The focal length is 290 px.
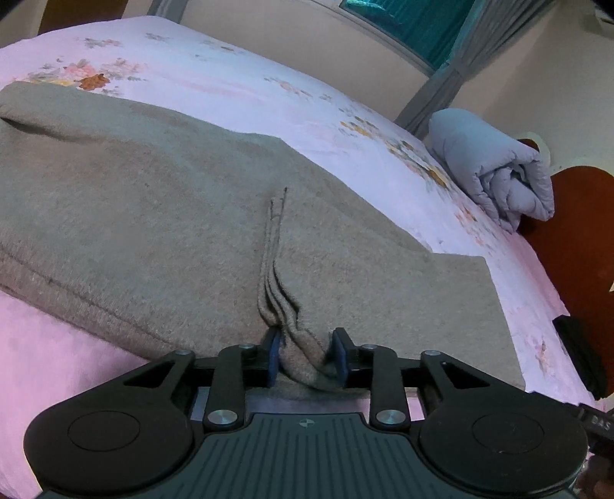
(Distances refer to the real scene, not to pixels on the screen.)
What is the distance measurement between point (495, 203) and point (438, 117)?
0.504 meters

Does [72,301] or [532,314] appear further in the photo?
[532,314]

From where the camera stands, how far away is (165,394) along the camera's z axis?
6.5 cm

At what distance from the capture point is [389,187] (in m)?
0.433

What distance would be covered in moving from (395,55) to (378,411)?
1.847 meters

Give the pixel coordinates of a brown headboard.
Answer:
(575,238)

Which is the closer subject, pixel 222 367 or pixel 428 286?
pixel 222 367

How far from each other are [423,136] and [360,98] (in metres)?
0.460

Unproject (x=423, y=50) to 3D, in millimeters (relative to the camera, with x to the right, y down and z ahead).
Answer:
(724, -1319, 1301)

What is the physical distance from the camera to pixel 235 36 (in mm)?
1168

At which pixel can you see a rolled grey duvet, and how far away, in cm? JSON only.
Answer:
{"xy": [499, 168], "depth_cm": 78.9}

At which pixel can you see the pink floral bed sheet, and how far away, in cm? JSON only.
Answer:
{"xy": [238, 80], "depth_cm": 47.2}

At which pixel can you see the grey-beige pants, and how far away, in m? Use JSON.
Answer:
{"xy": [160, 215], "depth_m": 0.145}

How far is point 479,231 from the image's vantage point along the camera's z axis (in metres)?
0.623

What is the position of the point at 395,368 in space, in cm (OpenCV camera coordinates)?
(3.0, 3.5, 8.9)

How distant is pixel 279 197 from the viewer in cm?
20.6

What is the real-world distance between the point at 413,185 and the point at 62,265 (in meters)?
0.549

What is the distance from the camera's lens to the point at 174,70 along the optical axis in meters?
0.382

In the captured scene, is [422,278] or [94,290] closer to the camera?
[94,290]

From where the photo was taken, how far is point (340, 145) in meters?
0.456

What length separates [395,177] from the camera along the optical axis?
488mm
